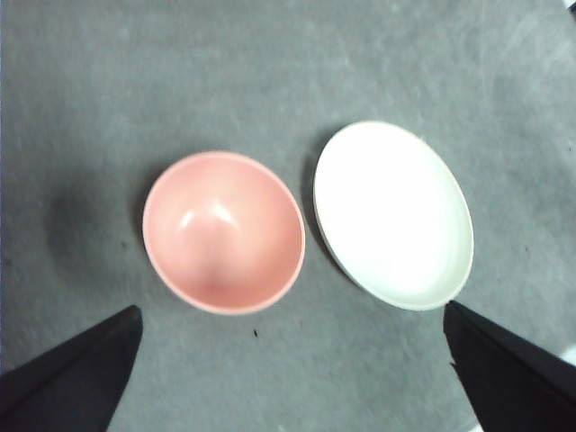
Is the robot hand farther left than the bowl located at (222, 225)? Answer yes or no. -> No.
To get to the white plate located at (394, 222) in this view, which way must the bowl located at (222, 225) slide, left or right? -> Right.
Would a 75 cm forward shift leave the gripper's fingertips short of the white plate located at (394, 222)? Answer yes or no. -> No.
